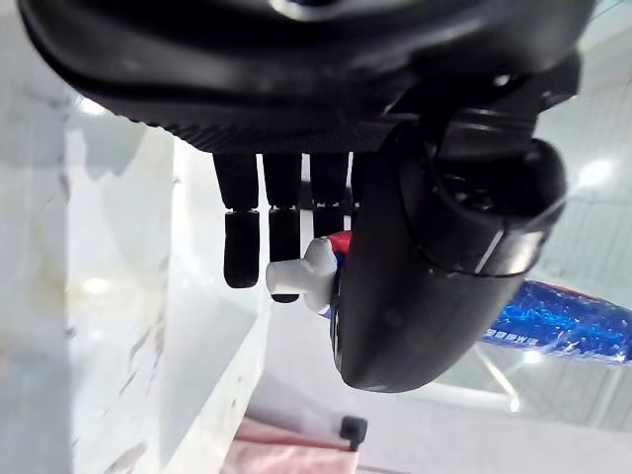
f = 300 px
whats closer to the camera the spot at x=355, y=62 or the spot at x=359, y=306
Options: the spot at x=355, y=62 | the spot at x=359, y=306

the spot at x=355, y=62

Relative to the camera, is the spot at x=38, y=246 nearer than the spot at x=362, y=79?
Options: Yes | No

No

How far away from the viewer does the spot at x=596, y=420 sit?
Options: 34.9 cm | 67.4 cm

67.4 cm

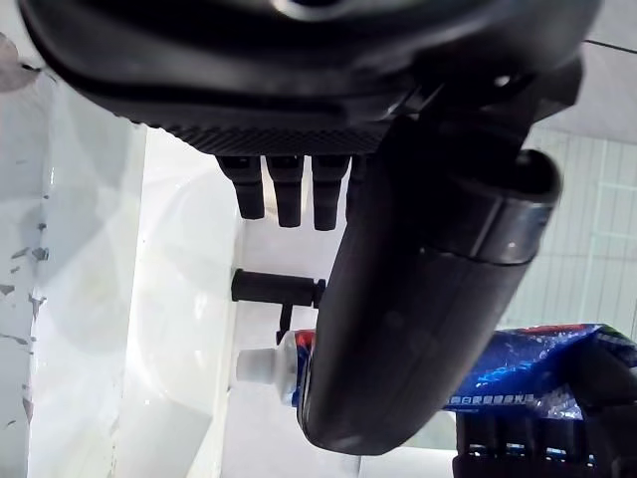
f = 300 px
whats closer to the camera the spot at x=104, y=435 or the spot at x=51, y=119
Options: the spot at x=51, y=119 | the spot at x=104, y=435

the spot at x=51, y=119

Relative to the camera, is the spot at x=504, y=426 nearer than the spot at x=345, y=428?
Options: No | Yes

No

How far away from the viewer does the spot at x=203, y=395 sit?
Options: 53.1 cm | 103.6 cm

53.1 cm

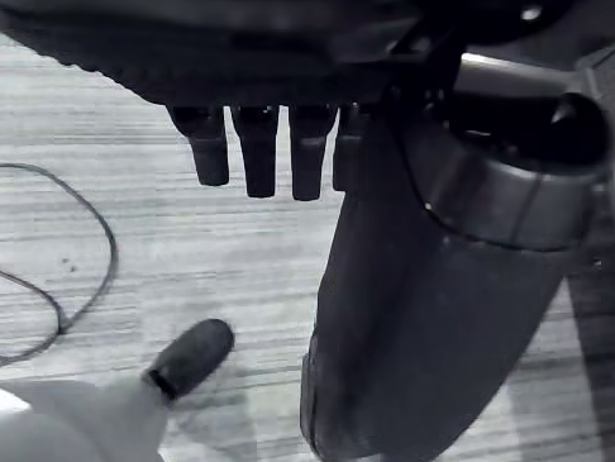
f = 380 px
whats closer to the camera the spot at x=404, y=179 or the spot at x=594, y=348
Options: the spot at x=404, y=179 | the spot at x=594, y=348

the spot at x=404, y=179

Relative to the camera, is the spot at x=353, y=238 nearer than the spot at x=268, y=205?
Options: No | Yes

Yes

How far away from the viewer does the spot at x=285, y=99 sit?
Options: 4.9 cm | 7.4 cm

7.4 cm

